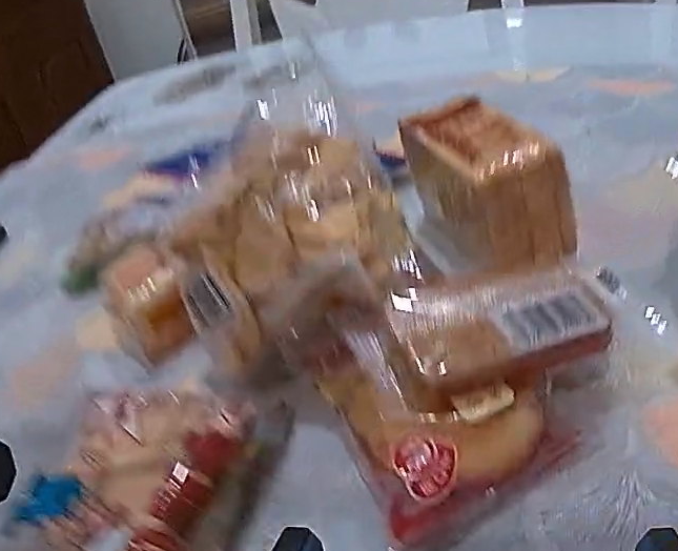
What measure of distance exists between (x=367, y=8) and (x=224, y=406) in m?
0.63

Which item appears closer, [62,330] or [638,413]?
[638,413]

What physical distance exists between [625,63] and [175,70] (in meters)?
0.46

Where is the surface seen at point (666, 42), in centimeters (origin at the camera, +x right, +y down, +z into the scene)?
(20.5, -16.2, 36.8)

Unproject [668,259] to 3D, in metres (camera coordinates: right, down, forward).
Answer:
(0.119, -0.009, 0.215)

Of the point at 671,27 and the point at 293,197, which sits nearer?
the point at 293,197

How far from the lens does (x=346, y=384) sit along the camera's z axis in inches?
7.17

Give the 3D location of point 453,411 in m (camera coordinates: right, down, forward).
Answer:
(0.028, 0.034, 0.157)

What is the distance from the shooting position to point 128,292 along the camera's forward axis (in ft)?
0.80

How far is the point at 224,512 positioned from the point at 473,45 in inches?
13.89

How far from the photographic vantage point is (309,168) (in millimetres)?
185

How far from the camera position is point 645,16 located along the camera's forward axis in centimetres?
40.6

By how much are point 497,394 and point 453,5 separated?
63.6 cm

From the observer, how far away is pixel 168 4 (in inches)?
68.03

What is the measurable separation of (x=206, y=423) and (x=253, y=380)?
4.4 cm

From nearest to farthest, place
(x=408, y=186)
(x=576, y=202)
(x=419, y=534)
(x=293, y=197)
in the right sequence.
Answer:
(x=419, y=534) → (x=293, y=197) → (x=576, y=202) → (x=408, y=186)

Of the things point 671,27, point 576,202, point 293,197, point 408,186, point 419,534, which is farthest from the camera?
point 671,27

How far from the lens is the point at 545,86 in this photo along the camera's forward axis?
0.35m

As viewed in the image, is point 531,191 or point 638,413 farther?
point 531,191

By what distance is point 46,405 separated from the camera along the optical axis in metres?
0.28

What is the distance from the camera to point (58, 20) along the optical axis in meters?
1.51

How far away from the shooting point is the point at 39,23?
56.68 inches
